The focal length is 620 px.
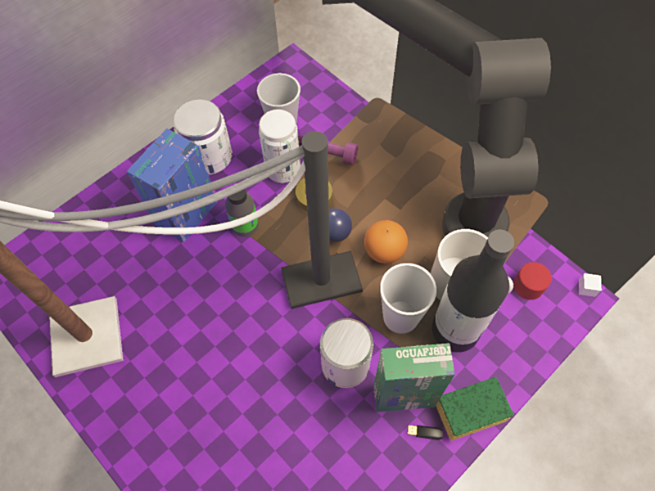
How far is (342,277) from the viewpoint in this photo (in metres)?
1.008

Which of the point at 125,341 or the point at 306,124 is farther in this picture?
the point at 306,124

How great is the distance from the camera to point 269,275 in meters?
1.029

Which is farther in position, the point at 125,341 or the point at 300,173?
the point at 125,341

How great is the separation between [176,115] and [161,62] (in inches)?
6.22

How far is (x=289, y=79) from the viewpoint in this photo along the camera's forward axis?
1.112 metres

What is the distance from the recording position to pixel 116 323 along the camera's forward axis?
0.977 metres

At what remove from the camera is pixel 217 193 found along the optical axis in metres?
0.725

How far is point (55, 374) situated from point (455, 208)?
0.687m

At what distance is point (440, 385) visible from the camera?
807 mm

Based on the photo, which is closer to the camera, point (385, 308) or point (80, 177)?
point (385, 308)

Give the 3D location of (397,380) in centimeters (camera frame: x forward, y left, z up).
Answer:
(76.7, -8.7, -16.7)

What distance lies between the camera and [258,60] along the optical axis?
1.332m

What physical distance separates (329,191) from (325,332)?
0.989 ft

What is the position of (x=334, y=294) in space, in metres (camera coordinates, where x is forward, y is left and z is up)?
(0.994, -0.011, -0.078)

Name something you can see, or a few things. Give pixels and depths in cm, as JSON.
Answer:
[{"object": "cup", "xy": [279, 93], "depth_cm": 114.5}, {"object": "jar", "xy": [205, 132], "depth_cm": 102.4}, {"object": "bottle", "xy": [240, 209], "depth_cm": 98.9}, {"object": "cylinder", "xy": [532, 281], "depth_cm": 97.4}]

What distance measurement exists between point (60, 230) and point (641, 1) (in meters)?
0.977

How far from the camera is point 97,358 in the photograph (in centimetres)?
94.9
